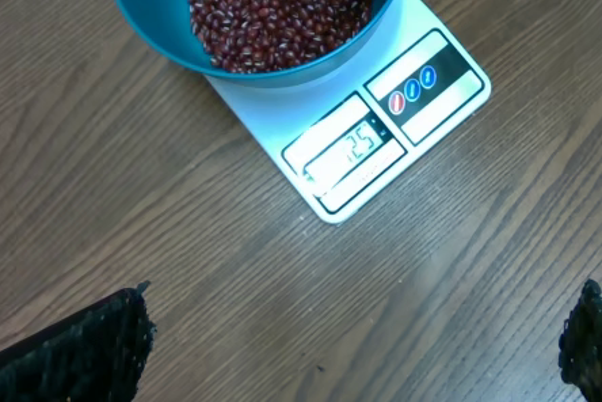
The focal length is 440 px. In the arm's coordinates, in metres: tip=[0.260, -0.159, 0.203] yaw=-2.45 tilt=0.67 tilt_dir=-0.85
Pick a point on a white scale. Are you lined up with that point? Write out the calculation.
White scale: pixel (343, 129)
Where the gripper would land, going straight down: (369, 273)
Gap right in the image ≈ -0.017 m
Gap up in the image ≈ 0.095 m
Image right, in the arm's axes = (cos(yaw), sin(yaw)) = (cos(-2.45), sin(-2.45)) = (-0.770, -0.638)
Image up, in the arm's axes = (-sin(yaw), cos(yaw)) = (0.638, -0.770)
Move = gap right * image right + gap up * image up = -0.017 * (-0.770, -0.638) + 0.095 * (0.638, -0.770) = (0.074, -0.062) m
Goal = tip + move = (0.260, -0.159) + (0.074, -0.062) = (0.334, -0.221) m
Distance to move = sqrt(0.074^2 + (-0.062)^2) = 0.097 m
Lined up (within 0.02 m)? 0.097 >= 0.02, so no
